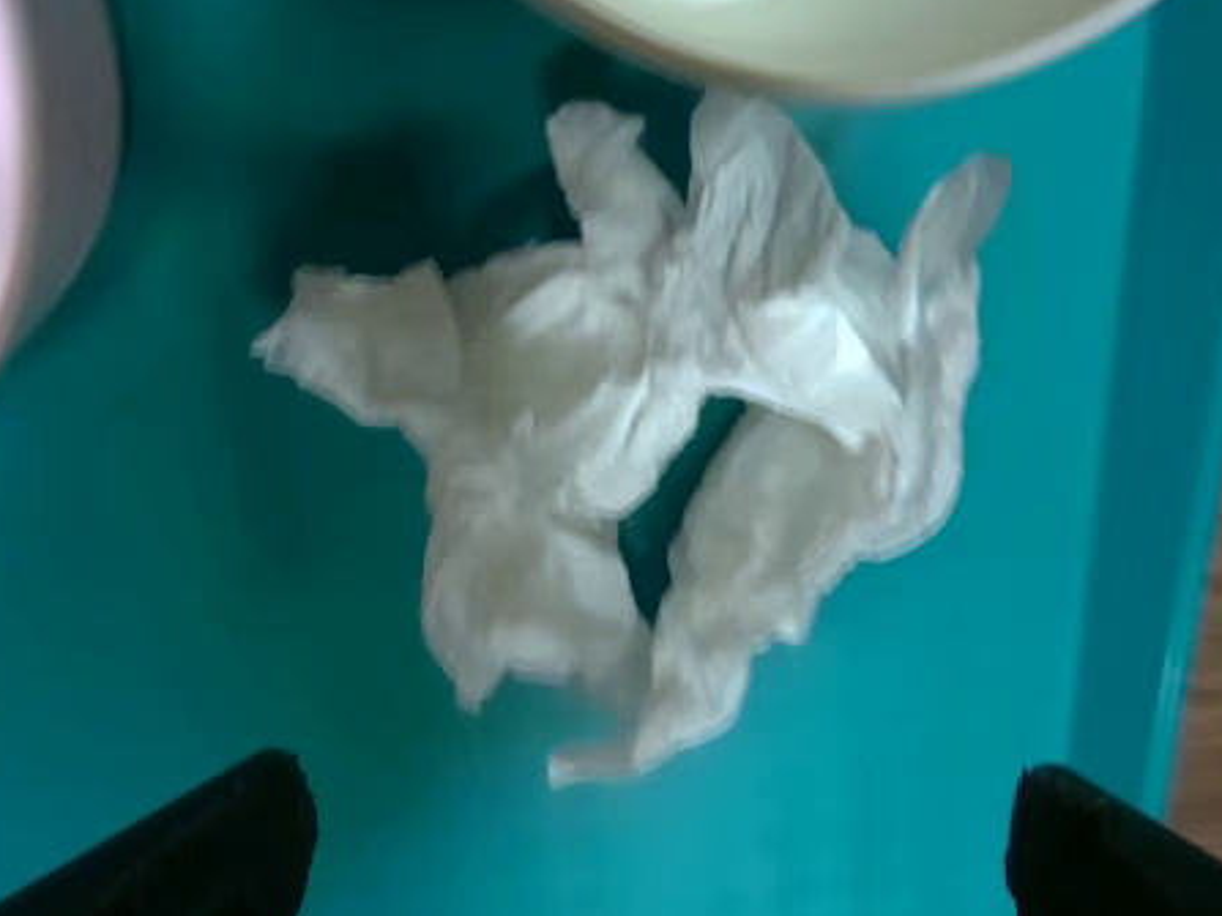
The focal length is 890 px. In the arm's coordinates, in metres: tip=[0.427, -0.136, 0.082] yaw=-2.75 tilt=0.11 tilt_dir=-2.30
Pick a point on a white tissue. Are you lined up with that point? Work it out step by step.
White tissue: at (542, 362)
Where the gripper would land: (624, 545)
Error right in the picture: about -0.012 m
Error up in the picture: about 0.034 m
Picture right, in the arm's axes = (cos(yaw), sin(yaw)) = (cos(-2.75), sin(-2.75)) = (-0.924, -0.382)
Picture up, in the arm's axes = (-sin(yaw), cos(yaw)) = (0.382, -0.924)
Move = error right * picture right + error up * picture up = -0.012 * (-0.924, -0.382) + 0.034 * (0.382, -0.924) = (0.024, -0.027) m
Goal = tip + move = (0.427, -0.136) + (0.024, -0.027) = (0.451, -0.163) m
Distance to move = sqrt(0.024^2 + (-0.027)^2) = 0.036 m
Lined up (within 0.02 m)? 0.036 >= 0.02, so no
